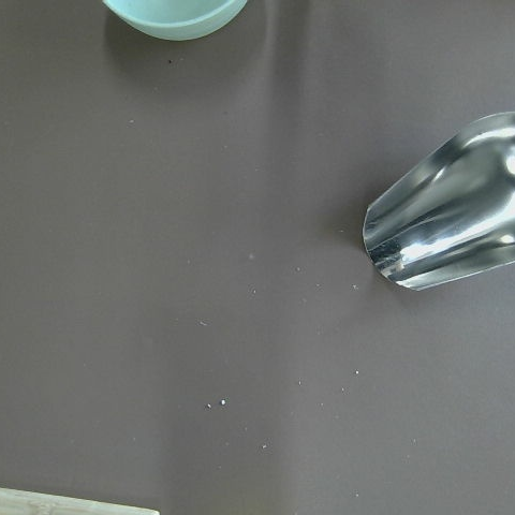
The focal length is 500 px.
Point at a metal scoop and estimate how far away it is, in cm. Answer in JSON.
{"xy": [500, 192], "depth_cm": 33.8}
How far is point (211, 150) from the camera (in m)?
0.40
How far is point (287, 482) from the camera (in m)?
0.36
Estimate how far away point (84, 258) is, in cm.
39.8
